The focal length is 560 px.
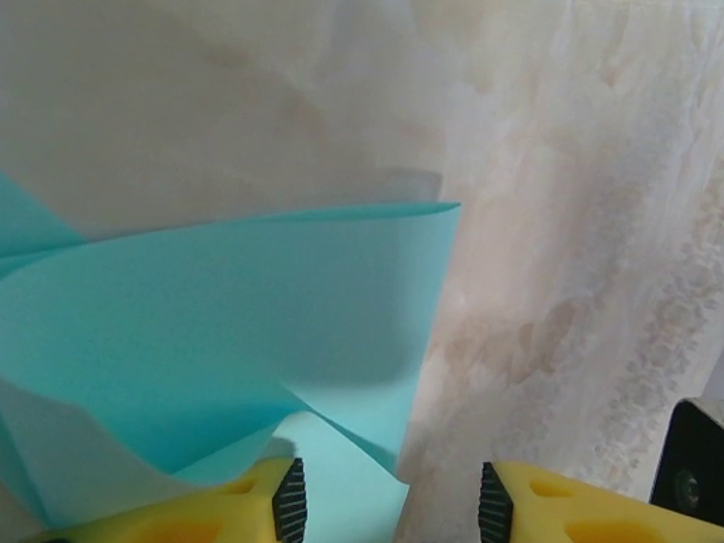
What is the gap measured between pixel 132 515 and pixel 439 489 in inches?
3.90

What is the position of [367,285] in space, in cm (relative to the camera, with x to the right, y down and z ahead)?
(0.1, 0.2, 9.2)

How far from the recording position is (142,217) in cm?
6.2

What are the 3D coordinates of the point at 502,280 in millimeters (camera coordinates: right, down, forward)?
(33, 2, 131)

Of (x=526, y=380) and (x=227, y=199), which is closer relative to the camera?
(x=227, y=199)

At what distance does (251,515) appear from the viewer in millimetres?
71

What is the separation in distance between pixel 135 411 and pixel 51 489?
12mm

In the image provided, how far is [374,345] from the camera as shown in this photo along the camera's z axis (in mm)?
99

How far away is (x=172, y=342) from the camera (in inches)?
2.73

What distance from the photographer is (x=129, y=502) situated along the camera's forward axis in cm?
7.2

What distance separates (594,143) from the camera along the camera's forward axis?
14.2cm

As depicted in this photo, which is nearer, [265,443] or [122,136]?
[122,136]

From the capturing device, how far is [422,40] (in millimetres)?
83

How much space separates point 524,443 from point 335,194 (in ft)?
0.478

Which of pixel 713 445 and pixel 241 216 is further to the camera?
pixel 713 445

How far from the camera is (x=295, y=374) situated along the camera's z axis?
0.286ft

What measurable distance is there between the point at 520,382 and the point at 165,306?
126mm

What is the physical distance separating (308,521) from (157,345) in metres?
0.054

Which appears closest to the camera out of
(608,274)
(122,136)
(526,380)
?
(122,136)

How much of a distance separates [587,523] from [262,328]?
0.050 meters

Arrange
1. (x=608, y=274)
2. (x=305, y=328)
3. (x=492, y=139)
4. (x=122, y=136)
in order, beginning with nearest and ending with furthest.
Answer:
(x=122, y=136) → (x=305, y=328) → (x=492, y=139) → (x=608, y=274)

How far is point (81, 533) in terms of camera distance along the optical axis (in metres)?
0.067

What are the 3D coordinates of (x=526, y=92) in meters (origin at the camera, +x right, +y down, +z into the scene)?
(0.033, -0.035, 0.109)
